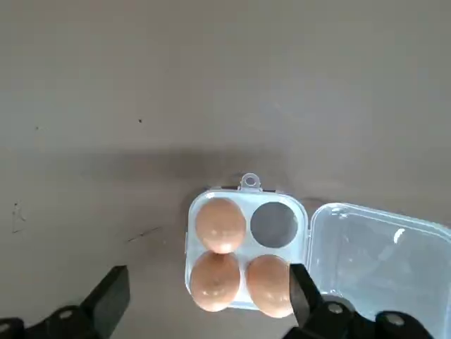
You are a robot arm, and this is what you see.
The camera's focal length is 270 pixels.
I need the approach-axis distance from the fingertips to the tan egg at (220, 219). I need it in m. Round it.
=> 0.07 metres.
